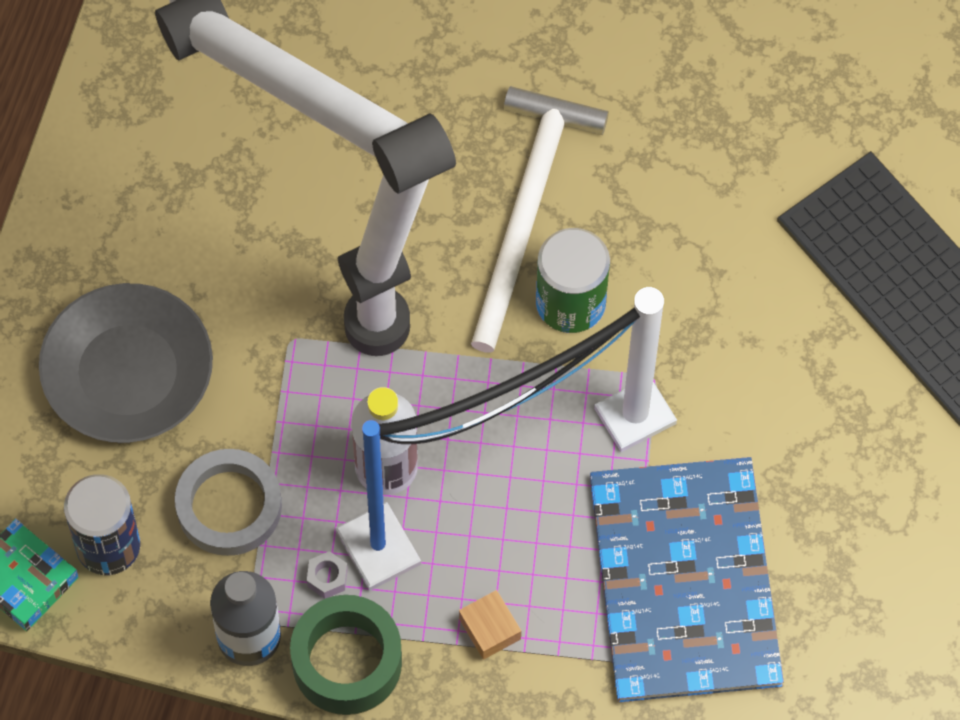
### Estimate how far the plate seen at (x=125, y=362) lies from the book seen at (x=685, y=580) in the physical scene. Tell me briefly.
2.1 feet or so.

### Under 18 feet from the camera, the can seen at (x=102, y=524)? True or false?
True

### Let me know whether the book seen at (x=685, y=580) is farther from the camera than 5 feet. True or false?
True

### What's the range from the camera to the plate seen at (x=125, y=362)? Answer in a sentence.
It's roughly 11.9 feet from the lens.

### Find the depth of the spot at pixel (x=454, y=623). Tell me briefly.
11.5 feet from the camera.

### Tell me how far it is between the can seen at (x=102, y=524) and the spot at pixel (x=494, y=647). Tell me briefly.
Estimated: 1.3 feet.

